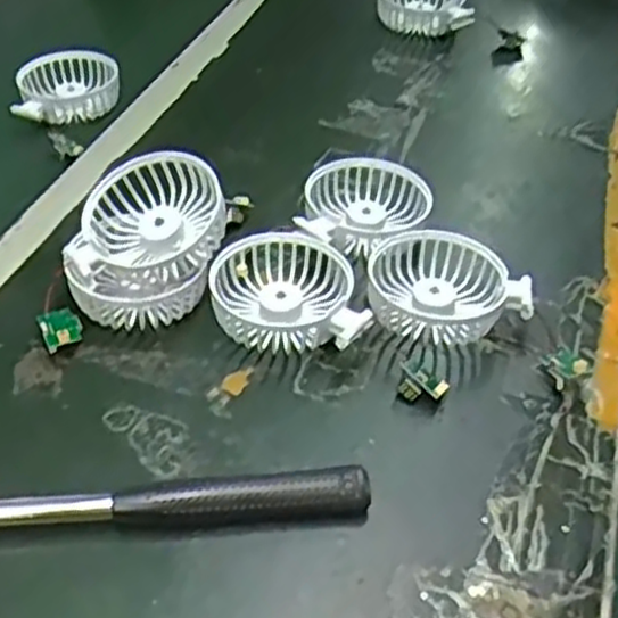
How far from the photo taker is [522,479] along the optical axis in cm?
47.9

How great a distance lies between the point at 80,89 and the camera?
79.4cm

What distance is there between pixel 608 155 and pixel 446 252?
0.793 feet

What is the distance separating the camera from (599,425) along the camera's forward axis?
508 millimetres

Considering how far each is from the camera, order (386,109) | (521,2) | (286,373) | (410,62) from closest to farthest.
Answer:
(286,373), (386,109), (410,62), (521,2)

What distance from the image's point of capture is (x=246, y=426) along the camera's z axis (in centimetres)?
50.0

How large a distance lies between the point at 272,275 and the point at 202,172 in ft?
0.28

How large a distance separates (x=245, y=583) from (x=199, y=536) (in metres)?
0.03

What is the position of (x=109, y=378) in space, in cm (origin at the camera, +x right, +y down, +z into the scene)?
(-11.9, 4.2, 51.9)

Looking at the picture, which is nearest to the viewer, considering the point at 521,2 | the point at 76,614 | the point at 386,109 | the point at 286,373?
the point at 76,614

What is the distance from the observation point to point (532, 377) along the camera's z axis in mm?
537

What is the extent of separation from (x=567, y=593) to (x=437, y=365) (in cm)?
16.2

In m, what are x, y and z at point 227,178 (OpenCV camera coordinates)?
(-0.065, -0.105, 0.689)

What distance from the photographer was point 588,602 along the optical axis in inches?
16.75

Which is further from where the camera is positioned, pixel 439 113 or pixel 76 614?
pixel 439 113

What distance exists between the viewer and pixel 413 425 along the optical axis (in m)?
0.50

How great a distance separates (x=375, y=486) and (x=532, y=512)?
0.276ft

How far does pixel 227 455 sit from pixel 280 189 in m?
0.26

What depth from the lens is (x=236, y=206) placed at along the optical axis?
637mm

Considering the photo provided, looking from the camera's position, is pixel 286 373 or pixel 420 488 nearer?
pixel 420 488

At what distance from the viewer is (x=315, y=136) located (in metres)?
0.74

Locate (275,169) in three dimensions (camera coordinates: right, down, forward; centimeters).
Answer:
(-2.7, -11.3, 69.9)

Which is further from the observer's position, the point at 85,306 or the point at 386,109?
the point at 386,109
